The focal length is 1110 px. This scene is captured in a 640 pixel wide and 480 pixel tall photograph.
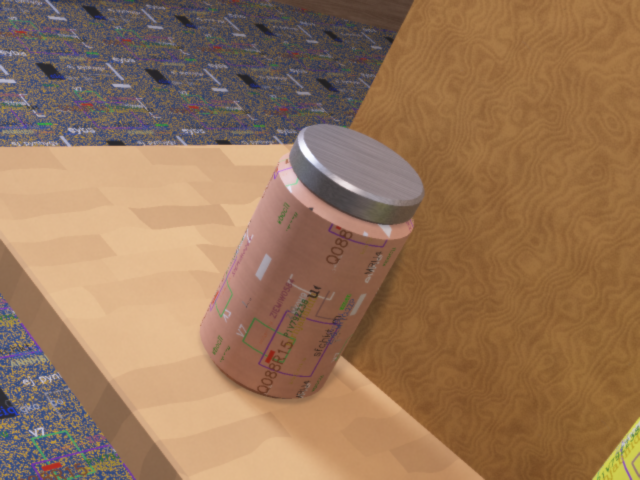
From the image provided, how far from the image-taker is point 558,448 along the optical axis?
0.58 m

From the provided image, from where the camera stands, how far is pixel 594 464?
57.1cm

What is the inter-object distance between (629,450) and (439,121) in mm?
207

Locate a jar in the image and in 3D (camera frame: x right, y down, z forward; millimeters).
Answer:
(310, 261), at (-5, 10, 539)

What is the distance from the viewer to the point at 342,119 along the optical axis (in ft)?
10.62

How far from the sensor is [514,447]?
1.954 ft

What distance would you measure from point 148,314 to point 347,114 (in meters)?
2.72

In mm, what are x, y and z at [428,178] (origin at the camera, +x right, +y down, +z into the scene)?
(58, -33, 596)

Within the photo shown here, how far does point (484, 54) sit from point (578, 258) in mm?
114

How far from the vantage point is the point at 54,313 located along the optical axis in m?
0.57

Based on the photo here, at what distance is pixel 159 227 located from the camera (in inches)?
26.77

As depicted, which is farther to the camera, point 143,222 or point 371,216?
point 143,222

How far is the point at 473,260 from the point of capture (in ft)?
1.93

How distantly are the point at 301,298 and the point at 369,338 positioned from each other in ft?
0.33

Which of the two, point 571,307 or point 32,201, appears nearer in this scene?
point 571,307

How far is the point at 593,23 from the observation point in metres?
0.53

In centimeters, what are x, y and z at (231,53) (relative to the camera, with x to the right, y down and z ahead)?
(-26.2, -55.2, 328.7)
